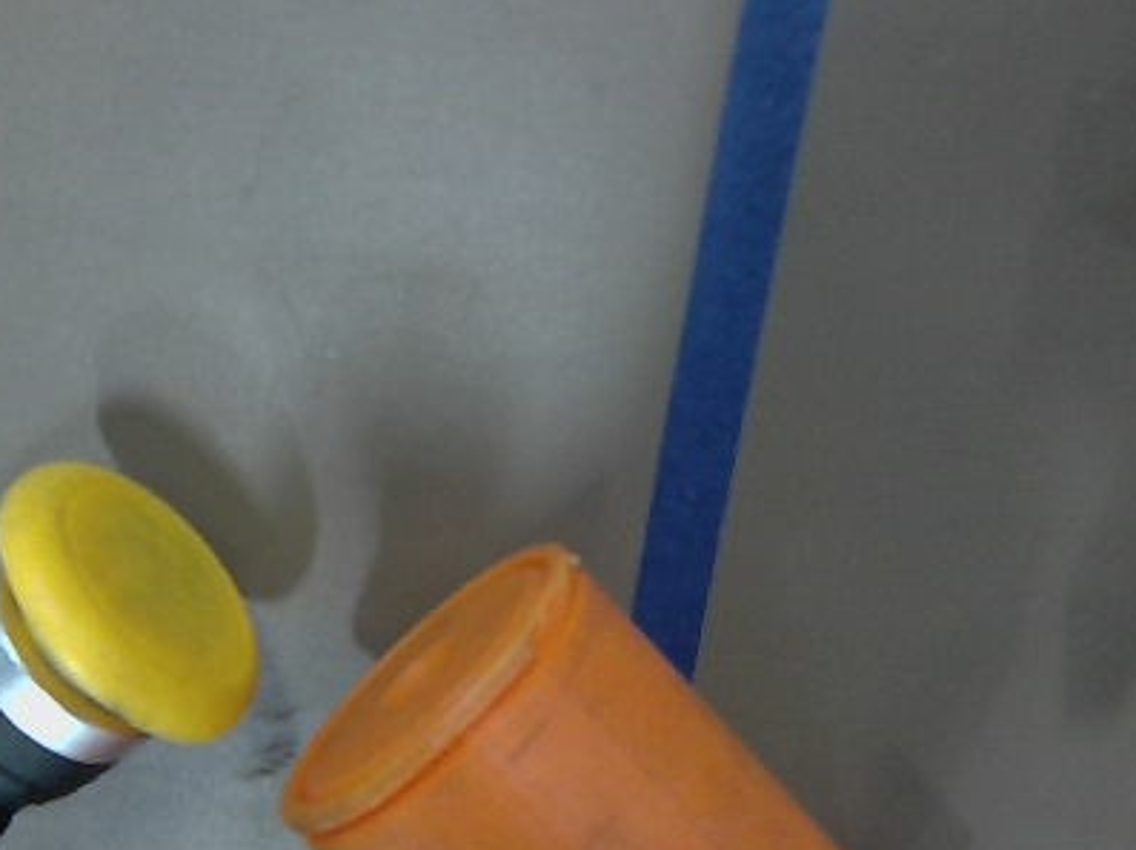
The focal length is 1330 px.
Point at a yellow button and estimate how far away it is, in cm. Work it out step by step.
Location: (135, 611)
Edge pixels: (10, 487), (239, 715)
Span in pixels = √((239 − 10)² + (715 − 487)²) = 323 px
Physical span ≈ 3.7 cm
Distance = focal length × physical span / span in pixels = 1330 × 3.7 / 323 = 15.2 cm
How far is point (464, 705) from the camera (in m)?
0.143
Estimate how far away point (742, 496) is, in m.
0.177
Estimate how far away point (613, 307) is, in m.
0.170
